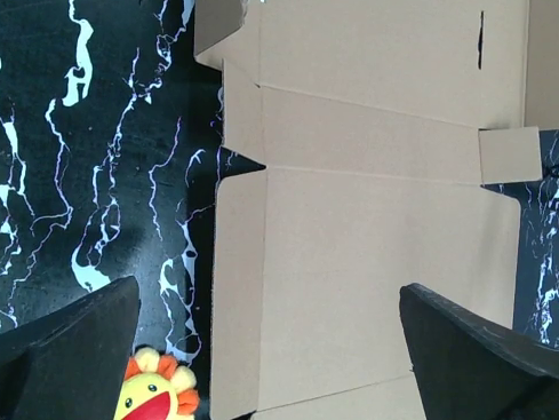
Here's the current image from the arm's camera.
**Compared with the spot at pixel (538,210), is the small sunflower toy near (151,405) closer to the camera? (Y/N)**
Y

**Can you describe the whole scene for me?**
A black surface with white, lightning-like veins is mostly covered on the right by a piece of opened-out brown cardboard with creases and flaps. At the bottom left is a plush flower with a yellow smiling face and orange and pale yellow petals. Two dark gripper fingers reach in from the lower left and lower right.

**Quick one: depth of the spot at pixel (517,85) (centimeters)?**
It's 49.8 cm away.

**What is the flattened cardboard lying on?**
A black marble-patterned surface

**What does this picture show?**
An unfolded cardboard box lies on a black surface with white marble-like veins, with a colourful smiling flower toy near two dark gripper fingers.

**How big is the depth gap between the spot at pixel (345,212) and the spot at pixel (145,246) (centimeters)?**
Roughly 8.5 cm.

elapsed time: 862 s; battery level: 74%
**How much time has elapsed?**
The elapsed time is 862 s.

